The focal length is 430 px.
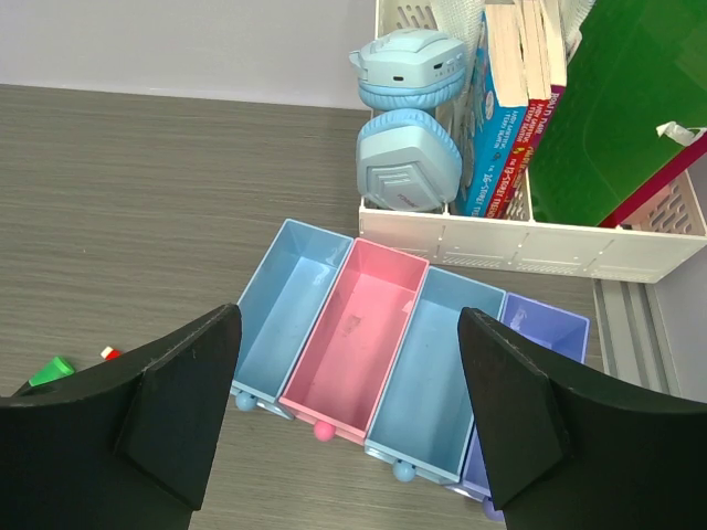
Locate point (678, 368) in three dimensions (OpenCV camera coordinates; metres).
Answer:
(0.331, 0.106, 0.438)

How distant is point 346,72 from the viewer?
566 mm

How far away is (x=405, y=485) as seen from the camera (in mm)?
378

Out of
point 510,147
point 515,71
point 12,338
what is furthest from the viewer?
point 12,338

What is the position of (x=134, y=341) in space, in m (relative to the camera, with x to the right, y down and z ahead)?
(-0.230, 0.080, 0.447)

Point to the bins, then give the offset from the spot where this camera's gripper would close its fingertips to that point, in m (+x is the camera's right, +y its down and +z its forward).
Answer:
(358, 342), offset (0.006, 0.061, 0.288)

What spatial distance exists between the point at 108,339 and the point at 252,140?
0.993 feet

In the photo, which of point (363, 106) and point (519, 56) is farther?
point (363, 106)

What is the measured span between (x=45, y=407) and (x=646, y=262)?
510mm

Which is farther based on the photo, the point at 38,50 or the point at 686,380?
the point at 38,50

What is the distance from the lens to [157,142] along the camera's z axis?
582 millimetres

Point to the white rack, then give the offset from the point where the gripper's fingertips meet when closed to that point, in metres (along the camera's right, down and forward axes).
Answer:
[530,237], offset (0.175, -0.044, 0.273)

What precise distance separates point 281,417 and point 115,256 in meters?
0.273

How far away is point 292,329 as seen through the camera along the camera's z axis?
446 mm

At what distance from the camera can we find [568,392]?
0.076 meters

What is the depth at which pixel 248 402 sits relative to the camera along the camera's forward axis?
1.235 ft

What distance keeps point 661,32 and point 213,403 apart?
409mm

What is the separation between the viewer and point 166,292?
0.474m

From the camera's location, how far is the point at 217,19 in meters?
0.518
